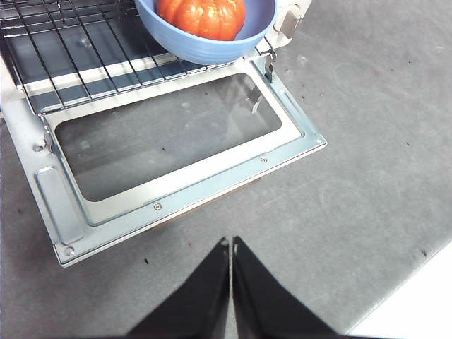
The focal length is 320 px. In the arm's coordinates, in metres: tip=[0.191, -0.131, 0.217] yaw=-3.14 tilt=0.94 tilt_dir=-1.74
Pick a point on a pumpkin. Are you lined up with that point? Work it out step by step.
Pumpkin: pixel (202, 15)
Where the gripper would land if lowered straight down: (184, 318)
Gap right in the image ≈ -0.014 m, after correcting for the viewing angle (in raw pixels, the point is right of the landing spot)
Gap up in the image ≈ 0.233 m
Image right, in the arm's axes = (cos(yaw), sin(yaw)) = (cos(-3.14), sin(-3.14)) = (-1.000, -0.002)
Image up, in the arm's axes = (-sin(yaw), cos(yaw)) = (0.002, -1.000)
Move = gap right · image right + gap up · image up = -0.014 · (-1.000, -0.002) + 0.233 · (0.002, -1.000) = (0.014, -0.233) m
Goal = tip + move = (0.191, -0.131) + (0.014, -0.233) = (0.205, -0.364) m
Distance to move = √(0.014² + (-0.233)²) = 0.233 m
Lined up (within 0.02 m)? 0.233 ≥ 0.02, so no
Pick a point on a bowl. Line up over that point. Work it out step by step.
Bowl: pixel (212, 45)
Where the gripper would land if lowered straight down: (184, 318)
Gap right in the image ≈ -0.004 m
Gap up in the image ≈ 0.196 m
Image right, in the arm's axes = (cos(yaw), sin(yaw)) = (cos(-3.14), sin(-3.14)) = (-1.000, -0.002)
Image up, in the arm's axes = (-sin(yaw), cos(yaw)) = (0.002, -1.000)
Move = gap right · image right + gap up · image up = -0.004 · (-1.000, -0.002) + 0.196 · (0.002, -1.000) = (0.004, -0.196) m
Goal = tip + move = (0.191, -0.131) + (0.004, -0.196) = (0.195, -0.327) m
Distance to move = √(0.004² + (-0.196)²) = 0.196 m
Lined up before the move (within 0.02 m)? 0.196 ≥ 0.02, so no
